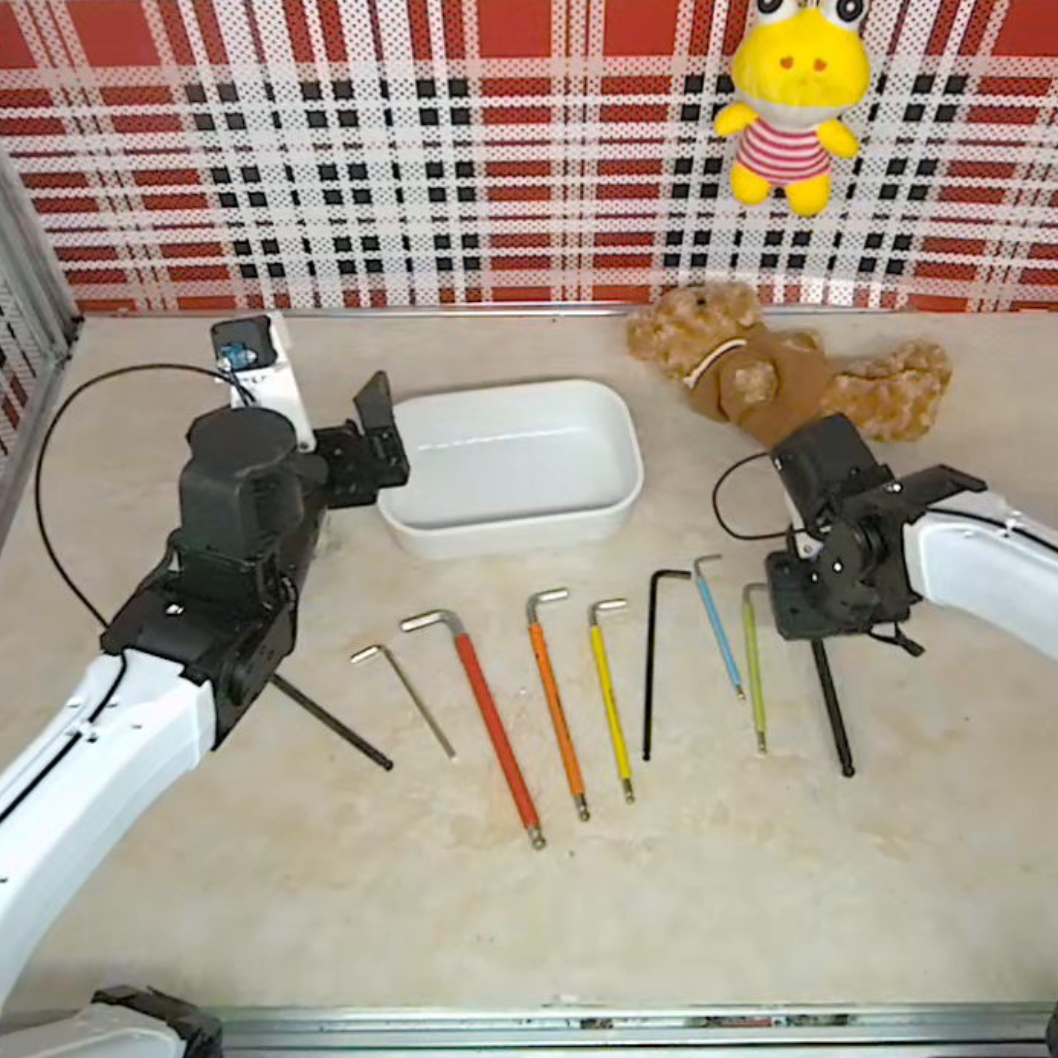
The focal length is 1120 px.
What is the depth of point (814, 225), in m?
1.219
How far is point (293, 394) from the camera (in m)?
0.704
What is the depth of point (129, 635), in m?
0.585
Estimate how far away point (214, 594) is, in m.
0.632
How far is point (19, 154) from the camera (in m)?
1.119
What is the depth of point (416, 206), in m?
1.192
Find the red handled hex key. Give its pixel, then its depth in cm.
(475, 677), 95.9 cm
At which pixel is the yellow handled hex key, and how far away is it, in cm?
(608, 684), 95.9 cm
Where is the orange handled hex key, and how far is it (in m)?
(556, 703), 0.944 m
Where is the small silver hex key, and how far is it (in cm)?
(374, 648), 97.7 cm
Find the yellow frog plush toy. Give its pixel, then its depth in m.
(799, 63), 0.930 m
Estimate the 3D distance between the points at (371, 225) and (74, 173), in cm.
30.4
